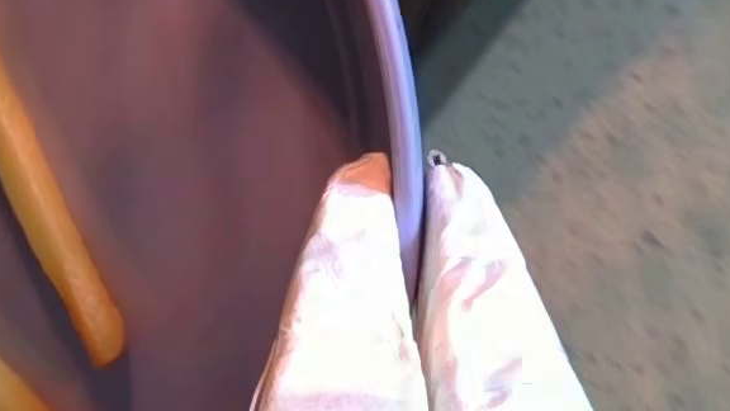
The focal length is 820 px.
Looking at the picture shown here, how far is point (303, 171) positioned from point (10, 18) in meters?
0.074

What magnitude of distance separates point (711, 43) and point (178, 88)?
12.5 centimetres

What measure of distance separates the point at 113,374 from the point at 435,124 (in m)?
0.112

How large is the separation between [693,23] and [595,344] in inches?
3.32

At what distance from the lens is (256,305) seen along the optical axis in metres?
0.150

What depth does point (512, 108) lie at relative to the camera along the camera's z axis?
0.221m

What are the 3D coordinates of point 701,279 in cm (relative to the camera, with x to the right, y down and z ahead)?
(8.2, 1.8, 20.5)

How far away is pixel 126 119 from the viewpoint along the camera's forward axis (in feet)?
0.525

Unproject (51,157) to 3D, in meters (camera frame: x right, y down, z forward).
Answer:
(-0.066, -0.010, 0.169)

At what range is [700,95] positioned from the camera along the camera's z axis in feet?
0.652

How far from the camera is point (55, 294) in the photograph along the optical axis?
0.177 meters

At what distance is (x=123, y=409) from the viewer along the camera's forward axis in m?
0.170

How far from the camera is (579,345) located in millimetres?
222

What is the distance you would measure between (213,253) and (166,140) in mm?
24

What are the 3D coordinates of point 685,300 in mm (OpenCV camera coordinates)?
(79, 24, 207)

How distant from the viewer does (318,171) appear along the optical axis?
0.138 m

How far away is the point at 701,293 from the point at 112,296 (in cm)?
14.1

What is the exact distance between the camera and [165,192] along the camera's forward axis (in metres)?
0.160
